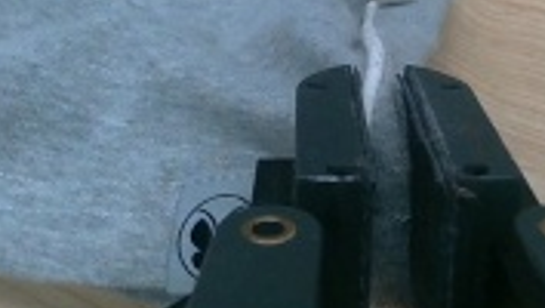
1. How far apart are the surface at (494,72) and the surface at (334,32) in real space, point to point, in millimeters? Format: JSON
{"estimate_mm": 60}
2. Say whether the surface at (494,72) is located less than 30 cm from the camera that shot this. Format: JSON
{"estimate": true}
